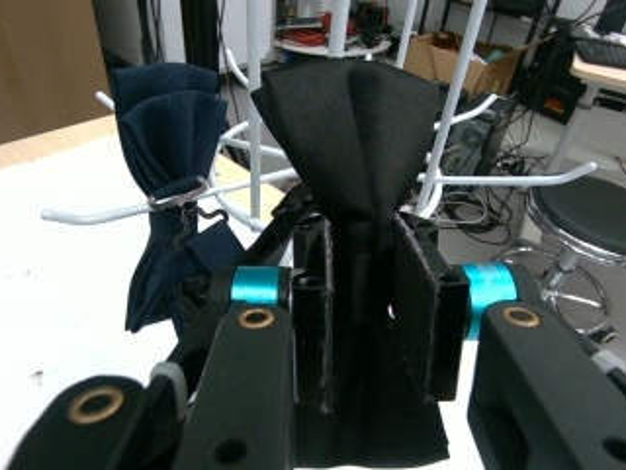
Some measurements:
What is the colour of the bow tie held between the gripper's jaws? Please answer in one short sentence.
The bow tie held between the jaws is black.
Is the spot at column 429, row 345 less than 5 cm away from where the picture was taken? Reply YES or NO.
NO.
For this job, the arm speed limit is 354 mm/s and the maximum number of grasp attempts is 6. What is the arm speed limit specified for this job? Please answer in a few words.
354 mm/s
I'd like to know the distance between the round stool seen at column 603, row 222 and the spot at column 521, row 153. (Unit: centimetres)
122.8 cm.
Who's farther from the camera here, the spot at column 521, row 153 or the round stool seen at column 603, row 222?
The spot at column 521, row 153.
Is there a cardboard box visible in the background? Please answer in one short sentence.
Yes, a cardboard box is visible in the background.
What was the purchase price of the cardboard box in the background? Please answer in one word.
Unknown
